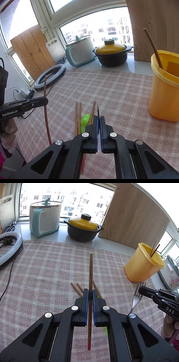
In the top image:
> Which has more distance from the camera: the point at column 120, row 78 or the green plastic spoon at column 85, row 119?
the point at column 120, row 78
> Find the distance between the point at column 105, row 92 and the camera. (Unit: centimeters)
about 28.7 cm
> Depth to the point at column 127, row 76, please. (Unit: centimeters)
about 30.9 cm
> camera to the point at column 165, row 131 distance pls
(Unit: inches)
about 4.9 in
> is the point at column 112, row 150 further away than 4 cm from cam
yes
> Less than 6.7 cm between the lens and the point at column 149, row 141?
no
